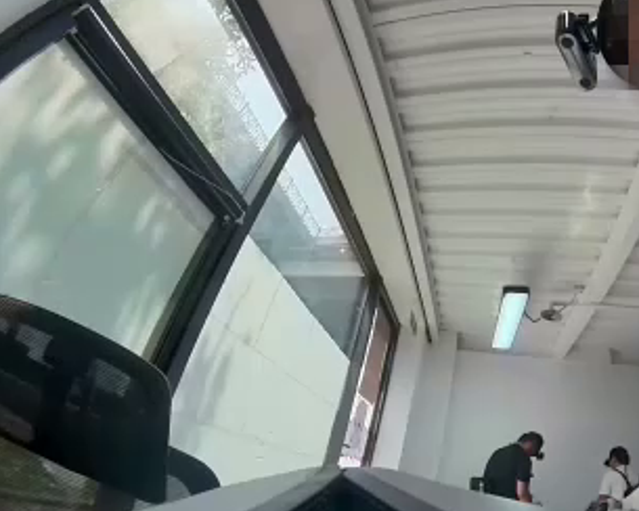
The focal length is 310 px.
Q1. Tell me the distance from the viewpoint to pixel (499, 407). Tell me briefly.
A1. In this image, the depth of pixel (499, 407) is roughly 311.7 cm.

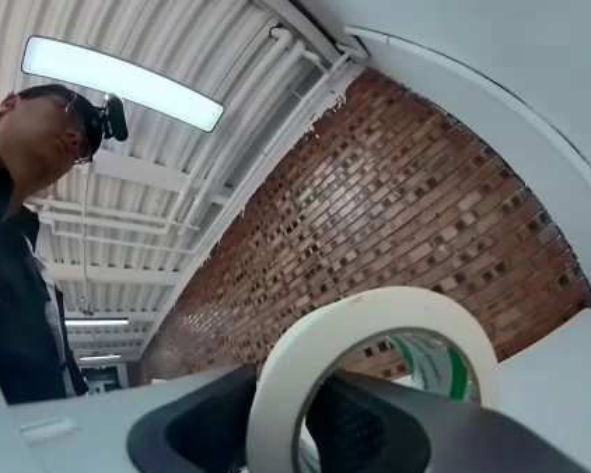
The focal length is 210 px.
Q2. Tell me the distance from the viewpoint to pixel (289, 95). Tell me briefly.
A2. In this image, the depth of pixel (289, 95) is roughly 167.9 cm.

